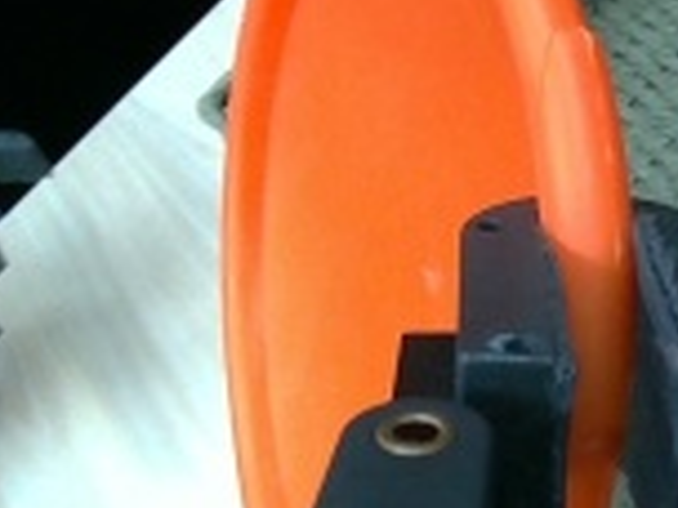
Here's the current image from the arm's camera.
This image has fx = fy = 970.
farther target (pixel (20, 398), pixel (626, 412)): pixel (20, 398)
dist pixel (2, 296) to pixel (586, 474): 55.1 cm
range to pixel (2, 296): 59.3 cm
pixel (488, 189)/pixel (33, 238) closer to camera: pixel (488, 189)
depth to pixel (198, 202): 53.7 cm
